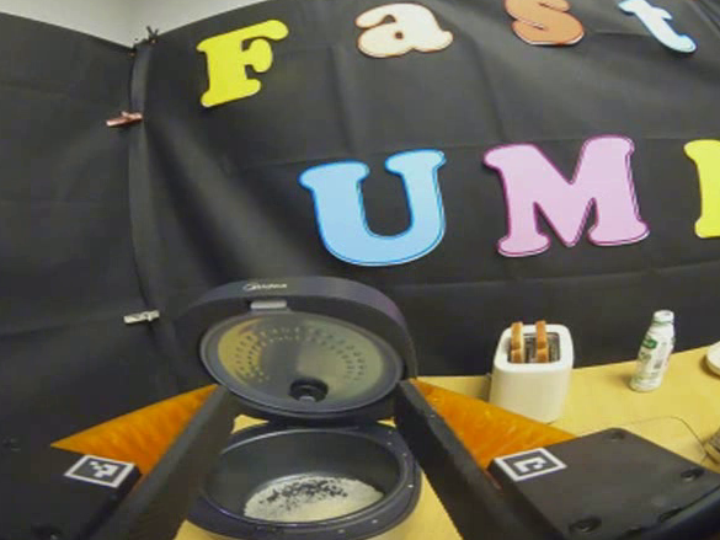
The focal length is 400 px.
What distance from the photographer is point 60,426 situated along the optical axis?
71.7 cm

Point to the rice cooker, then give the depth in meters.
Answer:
(307,491), 0.412 meters

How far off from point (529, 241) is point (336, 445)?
0.619m

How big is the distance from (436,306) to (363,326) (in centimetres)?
56.4

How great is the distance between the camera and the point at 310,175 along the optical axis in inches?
35.59

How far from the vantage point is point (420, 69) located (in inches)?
31.73

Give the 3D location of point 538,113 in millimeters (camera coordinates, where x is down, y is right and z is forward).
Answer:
(-380, 414, 753)

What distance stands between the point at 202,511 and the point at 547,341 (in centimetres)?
56.1

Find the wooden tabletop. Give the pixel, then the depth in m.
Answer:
(602, 400), 0.639 m

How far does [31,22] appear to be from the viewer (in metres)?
0.584

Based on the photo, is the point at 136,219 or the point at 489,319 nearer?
the point at 489,319

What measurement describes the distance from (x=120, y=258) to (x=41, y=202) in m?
0.297

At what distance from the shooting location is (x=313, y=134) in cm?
88.5

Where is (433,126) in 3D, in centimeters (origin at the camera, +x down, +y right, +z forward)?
(-36.1, 17.5, 82.0)

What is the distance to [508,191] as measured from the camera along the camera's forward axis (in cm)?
79.9

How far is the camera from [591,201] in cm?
74.8

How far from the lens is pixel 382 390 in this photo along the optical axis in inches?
15.67

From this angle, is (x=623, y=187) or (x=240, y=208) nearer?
(x=623, y=187)
